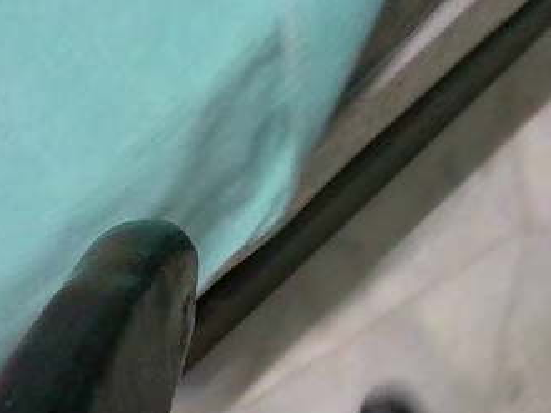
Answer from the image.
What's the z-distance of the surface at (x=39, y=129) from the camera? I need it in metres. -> 0.284 m or so.
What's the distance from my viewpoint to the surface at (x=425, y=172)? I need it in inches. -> Its depth is about 25.9 in.
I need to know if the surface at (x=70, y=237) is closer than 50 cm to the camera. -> Yes
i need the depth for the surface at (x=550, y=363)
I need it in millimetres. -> Approximately 624 mm.
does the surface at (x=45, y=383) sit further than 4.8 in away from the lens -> No
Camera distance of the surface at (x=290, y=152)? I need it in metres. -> Roughly 0.280 m from the viewpoint.
